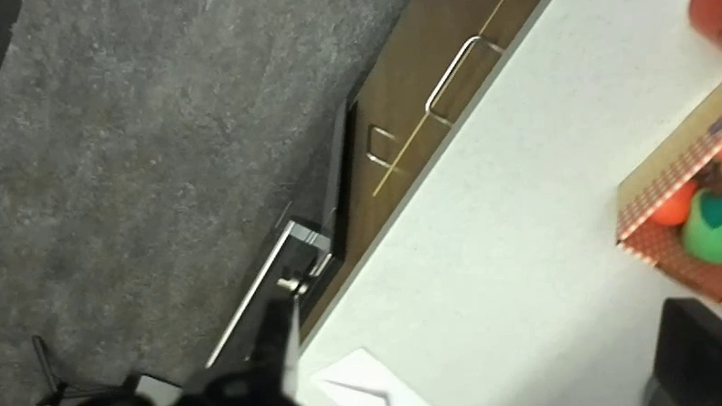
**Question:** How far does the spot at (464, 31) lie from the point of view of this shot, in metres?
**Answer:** That's 0.885 m.

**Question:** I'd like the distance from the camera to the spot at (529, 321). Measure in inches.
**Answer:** About 32.5 in.

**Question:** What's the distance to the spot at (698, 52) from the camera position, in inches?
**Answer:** It's 25.5 in away.

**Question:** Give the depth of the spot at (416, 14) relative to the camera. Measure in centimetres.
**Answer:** It's 130.8 cm away.

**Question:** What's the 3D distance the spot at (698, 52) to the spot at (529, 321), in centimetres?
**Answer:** Straight line: 35.5 cm.

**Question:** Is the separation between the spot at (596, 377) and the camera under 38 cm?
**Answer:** no

